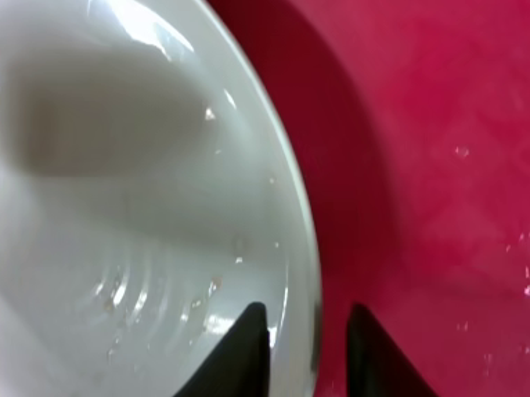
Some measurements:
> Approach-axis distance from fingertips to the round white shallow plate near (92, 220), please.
0.035 m
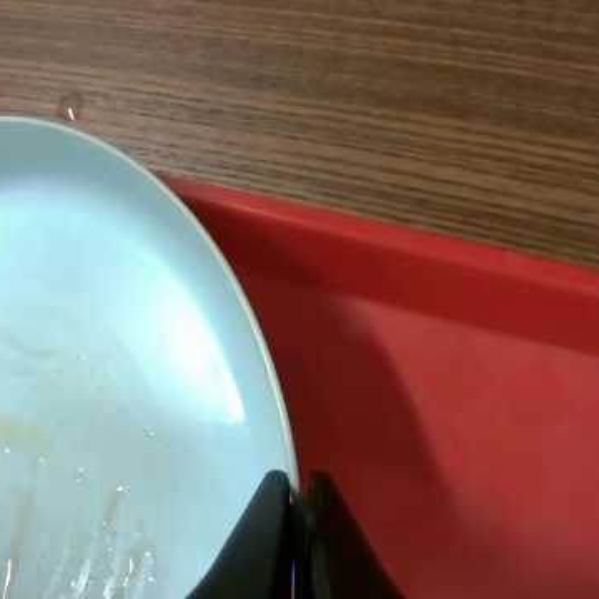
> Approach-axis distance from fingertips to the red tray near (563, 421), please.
0.022 m
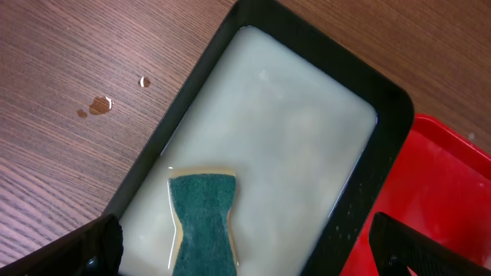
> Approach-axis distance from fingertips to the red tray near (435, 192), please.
0.144 m
